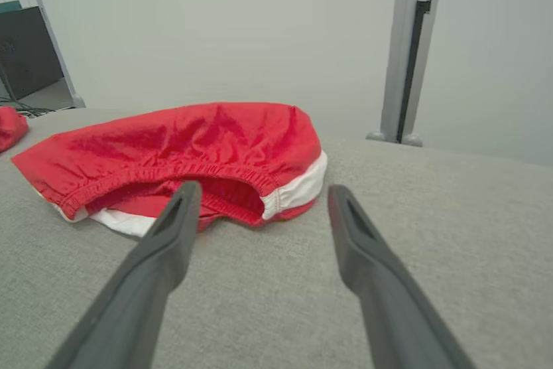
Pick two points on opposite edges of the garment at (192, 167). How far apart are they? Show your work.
Actual size ≈ 25.7 cm
Opposite edges: (30, 182), (326, 156)
Size in pixels = √((326 - 30)² + (182 - 156)²) = 297 px
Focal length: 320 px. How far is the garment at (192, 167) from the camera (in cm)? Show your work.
Distance from the camera = focal length × actual size / size in pixels = 320 × 25.7 / 297 = 27.7 cm
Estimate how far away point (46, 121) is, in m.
0.551
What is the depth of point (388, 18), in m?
0.568
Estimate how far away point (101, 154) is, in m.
0.296
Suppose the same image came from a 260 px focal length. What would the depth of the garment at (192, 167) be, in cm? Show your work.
Distance from the camera = focal length × actual size / size in pixels = 260 × 25.7 / 297 = 22.5 cm
